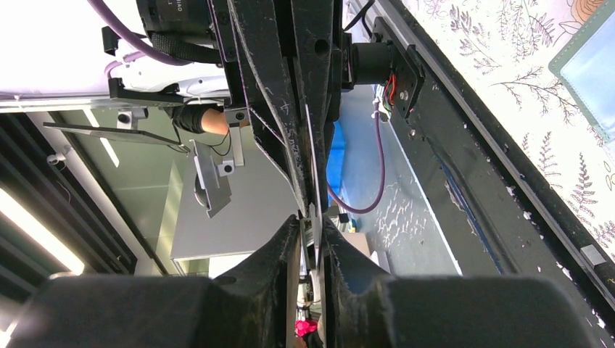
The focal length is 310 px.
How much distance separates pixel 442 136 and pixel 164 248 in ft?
15.292

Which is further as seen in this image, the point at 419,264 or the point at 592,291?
the point at 419,264

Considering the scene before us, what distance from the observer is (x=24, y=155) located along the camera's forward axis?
2434 millimetres

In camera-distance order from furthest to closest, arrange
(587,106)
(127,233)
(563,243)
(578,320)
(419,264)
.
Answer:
1. (127,233)
2. (419,264)
3. (563,243)
4. (587,106)
5. (578,320)

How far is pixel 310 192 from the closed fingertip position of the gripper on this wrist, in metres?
0.012

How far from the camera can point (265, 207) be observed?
7.853 ft

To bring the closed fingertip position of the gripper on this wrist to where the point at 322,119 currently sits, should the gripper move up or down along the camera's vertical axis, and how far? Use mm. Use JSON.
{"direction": "up", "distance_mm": 47}

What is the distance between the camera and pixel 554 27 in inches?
8.86

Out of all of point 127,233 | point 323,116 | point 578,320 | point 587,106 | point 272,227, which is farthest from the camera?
point 127,233

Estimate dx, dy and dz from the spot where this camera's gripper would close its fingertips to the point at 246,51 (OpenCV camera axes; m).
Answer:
(-0.030, -0.079, 0.001)

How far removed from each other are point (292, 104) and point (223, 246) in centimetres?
223.3

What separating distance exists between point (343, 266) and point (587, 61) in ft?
0.766

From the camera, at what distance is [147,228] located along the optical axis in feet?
13.249

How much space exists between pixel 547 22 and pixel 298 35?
204 mm

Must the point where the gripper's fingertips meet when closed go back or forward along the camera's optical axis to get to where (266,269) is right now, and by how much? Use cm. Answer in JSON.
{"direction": "back", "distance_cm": 7.0}

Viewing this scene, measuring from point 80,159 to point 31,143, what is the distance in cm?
42.9

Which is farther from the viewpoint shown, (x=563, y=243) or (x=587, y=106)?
(x=563, y=243)

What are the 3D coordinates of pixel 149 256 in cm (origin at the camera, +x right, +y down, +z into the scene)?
(-223.5, 108.9, 431.3)

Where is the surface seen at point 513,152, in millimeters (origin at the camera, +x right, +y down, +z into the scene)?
(177, -22, 272)

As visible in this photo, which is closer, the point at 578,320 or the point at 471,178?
the point at 578,320

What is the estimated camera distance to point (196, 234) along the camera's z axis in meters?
2.316

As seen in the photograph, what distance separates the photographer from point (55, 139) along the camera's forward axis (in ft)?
8.967

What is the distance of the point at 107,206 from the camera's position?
3469mm

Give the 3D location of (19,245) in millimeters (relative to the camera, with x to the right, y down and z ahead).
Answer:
(-2252, 524, 2399)

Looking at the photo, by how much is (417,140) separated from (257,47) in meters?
0.333

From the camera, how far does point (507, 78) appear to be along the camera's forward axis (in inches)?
10.69

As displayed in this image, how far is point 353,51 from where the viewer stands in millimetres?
468
